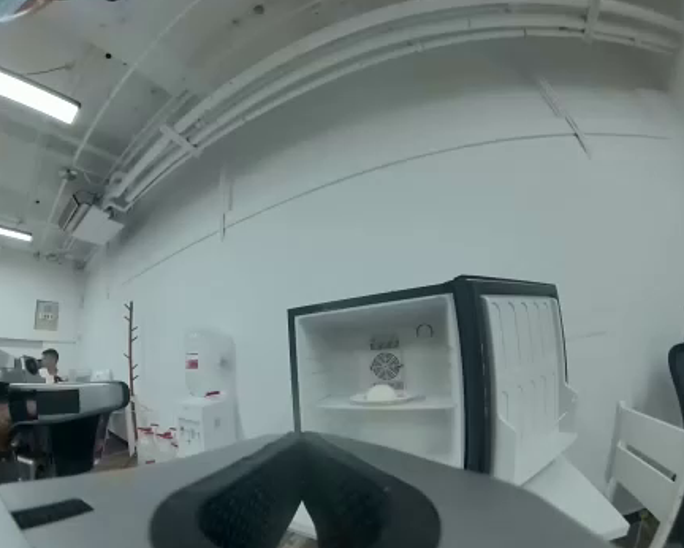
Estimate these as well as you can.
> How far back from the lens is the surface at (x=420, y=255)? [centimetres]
120.1 centimetres
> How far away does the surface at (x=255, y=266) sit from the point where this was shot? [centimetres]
153.4 centimetres
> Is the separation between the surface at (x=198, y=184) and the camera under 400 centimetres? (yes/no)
yes
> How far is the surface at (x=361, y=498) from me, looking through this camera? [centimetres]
5.9 centimetres
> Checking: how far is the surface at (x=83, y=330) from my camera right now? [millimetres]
2625 millimetres
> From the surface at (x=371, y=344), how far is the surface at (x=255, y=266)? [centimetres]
108.9 centimetres
